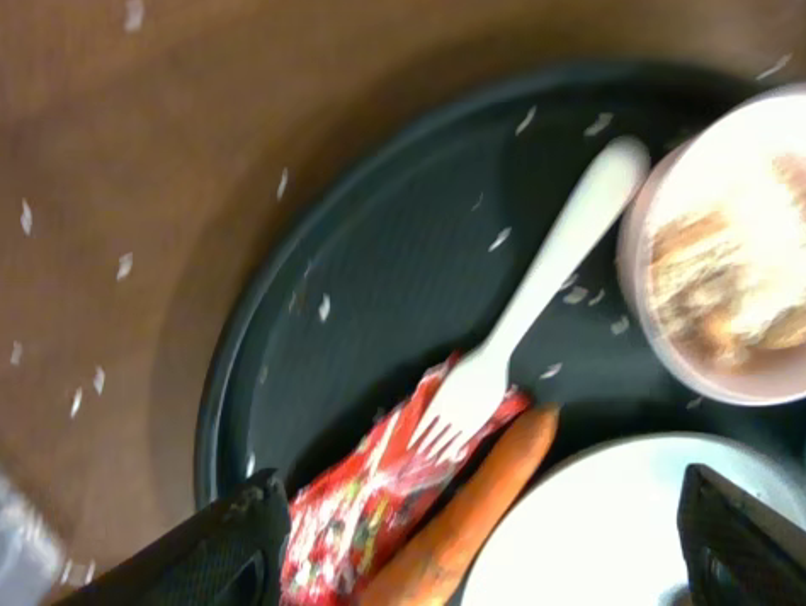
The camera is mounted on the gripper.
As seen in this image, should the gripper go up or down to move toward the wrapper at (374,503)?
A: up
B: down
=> B
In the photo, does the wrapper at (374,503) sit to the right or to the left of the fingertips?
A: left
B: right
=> A
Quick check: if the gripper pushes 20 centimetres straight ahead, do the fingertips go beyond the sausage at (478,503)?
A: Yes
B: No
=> A
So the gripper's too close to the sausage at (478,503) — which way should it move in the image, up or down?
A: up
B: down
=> A
